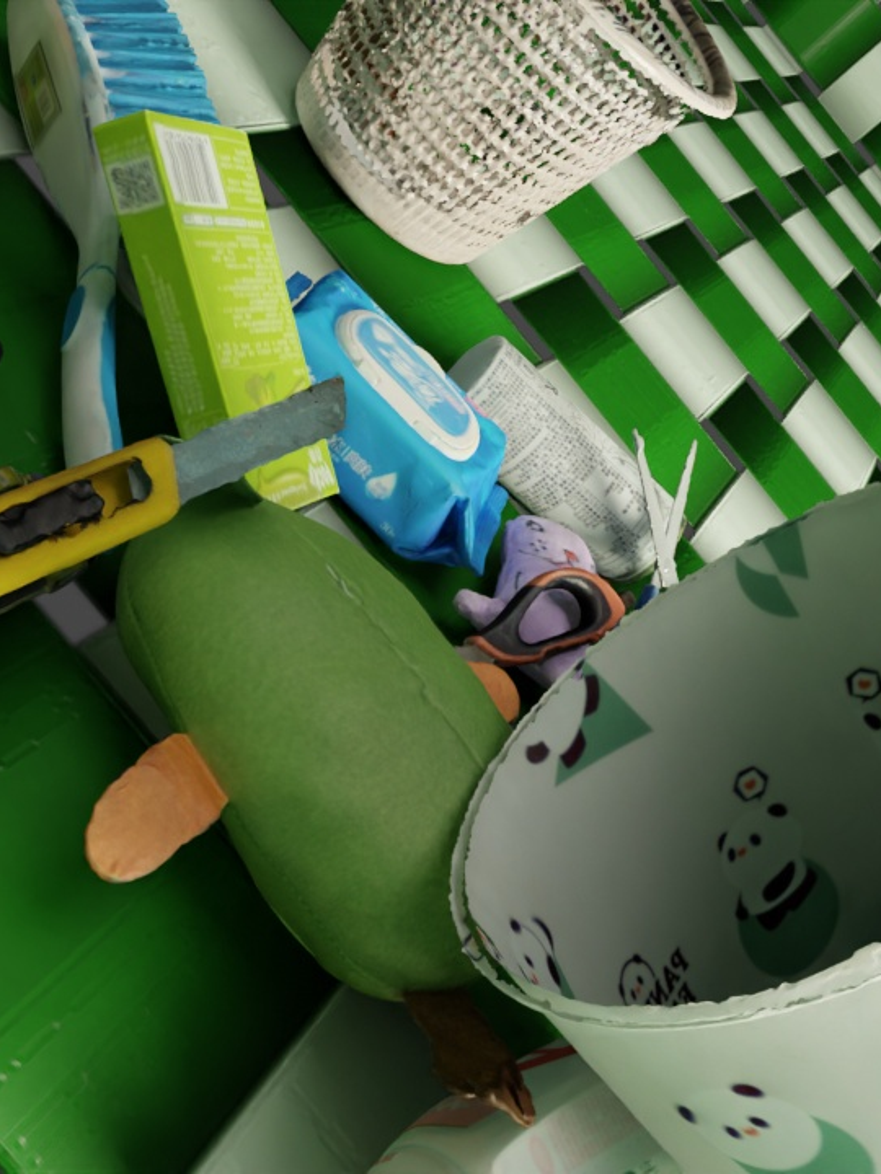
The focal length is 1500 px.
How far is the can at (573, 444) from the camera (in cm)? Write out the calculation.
Edges: (449, 368), (655, 545)
Actual size: about 14.5 cm
Size in pixels = sqrt((655 - 449)^2 + (545 - 368)^2) = 272 px
Depth = focal length * actual size / size in pixels = 1500 * 14.5 / 272 = 80.0 cm
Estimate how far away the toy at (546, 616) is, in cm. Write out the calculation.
Edges: (554, 521), (477, 630)
Actual size: about 6.4 cm
Size in pixels = sqrt((554 - 477)^2 + (630 - 521)^2) = 133 px
Depth = focal length * actual size / size in pixels = 1500 * 6.4 / 133 = 72.2 cm
